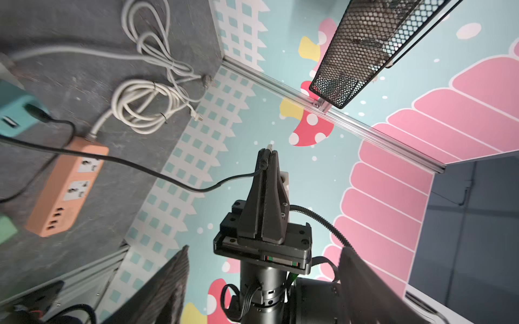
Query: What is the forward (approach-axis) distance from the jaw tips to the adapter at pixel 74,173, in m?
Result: Estimated 0.192 m.
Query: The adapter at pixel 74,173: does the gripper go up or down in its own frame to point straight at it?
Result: Move down.
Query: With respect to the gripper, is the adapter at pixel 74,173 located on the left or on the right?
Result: Left, no doubt.
